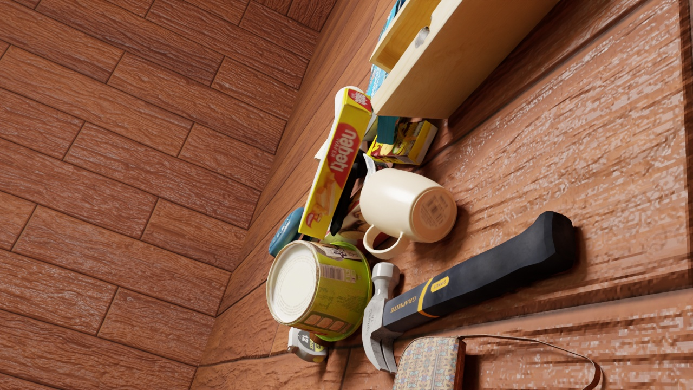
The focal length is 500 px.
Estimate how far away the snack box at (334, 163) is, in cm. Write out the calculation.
Opposite edges: (358, 88), (316, 238)
Actual size ≈ 22.1 cm
Size in the image = √((358 - 316)² + (238 - 88)²) = 156 px
Distance from the camera = focal length · actual size / size in the image = 500 · 22.1 / 156 = 70.8 cm
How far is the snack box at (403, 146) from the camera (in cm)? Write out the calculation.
Opposite edges: (371, 143), (431, 142)
Actual size ≈ 9.3 cm
Size in the image = √((431 - 371)² + (143 - 142)²) = 60 px
Distance from the camera = focal length · actual size / size in the image = 500 · 9.3 / 60 = 77.5 cm
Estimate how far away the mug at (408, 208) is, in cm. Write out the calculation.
Opposite edges: (361, 211), (456, 211)
Actual size ≈ 11.2 cm
Size in the image = 456 - 361 = 95 px
Distance from the camera = focal length · actual size / size in the image = 500 · 11.2 / 95 = 58.9 cm
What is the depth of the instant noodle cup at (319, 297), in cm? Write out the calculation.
Opposite edges: (265, 290), (373, 290)
Actual size ≈ 15.4 cm
Size in the image = 373 - 265 = 108 px
Distance from the camera = focal length · actual size / size in the image = 500 · 15.4 / 108 = 71.3 cm
